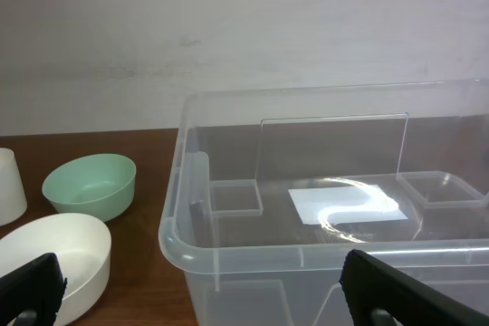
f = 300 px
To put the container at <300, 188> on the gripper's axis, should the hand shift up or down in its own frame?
Go down.

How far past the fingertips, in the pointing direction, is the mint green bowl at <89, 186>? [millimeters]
It's 301 millimeters.

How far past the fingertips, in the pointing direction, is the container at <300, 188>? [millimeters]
It's 283 millimeters.

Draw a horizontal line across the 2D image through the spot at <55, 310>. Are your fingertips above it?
Yes.

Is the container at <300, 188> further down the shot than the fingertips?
No.

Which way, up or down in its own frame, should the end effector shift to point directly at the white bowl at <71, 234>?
It's down in the gripper's frame.

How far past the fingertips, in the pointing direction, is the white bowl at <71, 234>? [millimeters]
It's 178 millimeters.

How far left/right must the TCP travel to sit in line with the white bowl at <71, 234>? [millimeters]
Just about 145 millimeters left.

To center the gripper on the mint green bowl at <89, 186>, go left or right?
Left, judging by the image.

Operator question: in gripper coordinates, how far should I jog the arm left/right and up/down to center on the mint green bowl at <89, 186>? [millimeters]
It's 172 millimeters left and 148 millimeters down.

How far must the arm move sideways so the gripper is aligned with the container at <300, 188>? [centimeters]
13.2 centimeters right, approximately.

